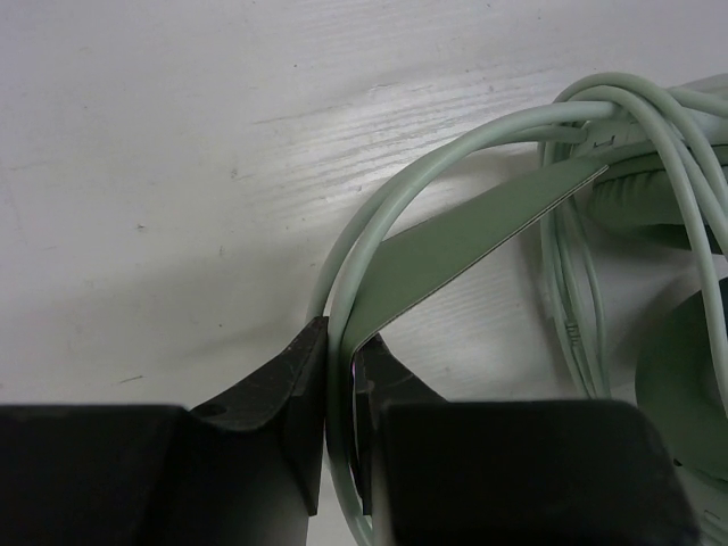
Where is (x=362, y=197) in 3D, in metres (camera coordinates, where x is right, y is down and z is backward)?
(-0.002, -0.036, -0.196)

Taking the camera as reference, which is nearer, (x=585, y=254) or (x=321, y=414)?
(x=321, y=414)

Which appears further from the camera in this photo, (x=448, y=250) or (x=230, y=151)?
(x=230, y=151)

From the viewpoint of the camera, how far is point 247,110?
0.609 ft

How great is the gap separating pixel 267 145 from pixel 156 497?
0.176 meters

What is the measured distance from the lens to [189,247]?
0.618ft

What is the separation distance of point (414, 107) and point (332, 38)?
0.147 ft

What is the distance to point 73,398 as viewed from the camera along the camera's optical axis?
0.189 metres

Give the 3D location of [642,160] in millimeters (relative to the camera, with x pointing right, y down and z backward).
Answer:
(87, -38, -140)

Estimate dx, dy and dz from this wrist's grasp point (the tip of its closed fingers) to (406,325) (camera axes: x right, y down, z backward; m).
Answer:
(0.024, 0.005, -0.055)

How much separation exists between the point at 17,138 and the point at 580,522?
0.734 ft

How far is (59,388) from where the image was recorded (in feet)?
0.615

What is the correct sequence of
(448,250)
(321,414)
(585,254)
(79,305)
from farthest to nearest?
(585,254)
(79,305)
(448,250)
(321,414)

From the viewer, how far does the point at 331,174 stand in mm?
193

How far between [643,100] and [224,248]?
16.1 cm

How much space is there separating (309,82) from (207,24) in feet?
0.153

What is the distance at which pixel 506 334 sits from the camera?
0.211 metres

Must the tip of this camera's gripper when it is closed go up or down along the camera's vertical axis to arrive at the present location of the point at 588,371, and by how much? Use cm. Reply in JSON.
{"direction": "down", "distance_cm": 2.8}

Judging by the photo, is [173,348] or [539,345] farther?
[539,345]

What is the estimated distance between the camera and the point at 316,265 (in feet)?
0.644

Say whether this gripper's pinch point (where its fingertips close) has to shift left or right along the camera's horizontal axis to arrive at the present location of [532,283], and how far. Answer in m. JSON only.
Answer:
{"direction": "right", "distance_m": 0.084}

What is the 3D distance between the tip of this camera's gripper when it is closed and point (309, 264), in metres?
0.055

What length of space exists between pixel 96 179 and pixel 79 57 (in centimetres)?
4.8

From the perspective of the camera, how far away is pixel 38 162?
0.177 metres

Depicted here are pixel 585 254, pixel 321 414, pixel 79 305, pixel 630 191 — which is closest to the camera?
pixel 321 414

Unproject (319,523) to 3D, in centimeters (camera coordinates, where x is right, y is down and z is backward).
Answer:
(-2.3, 11.6, -20.9)

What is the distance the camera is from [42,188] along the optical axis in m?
0.178
